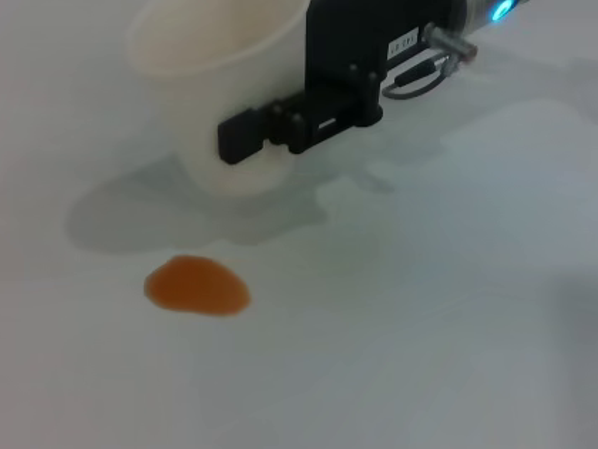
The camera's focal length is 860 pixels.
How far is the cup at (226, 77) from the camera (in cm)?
35.4
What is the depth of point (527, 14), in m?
0.73
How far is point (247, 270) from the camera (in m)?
0.39
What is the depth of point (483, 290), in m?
0.40
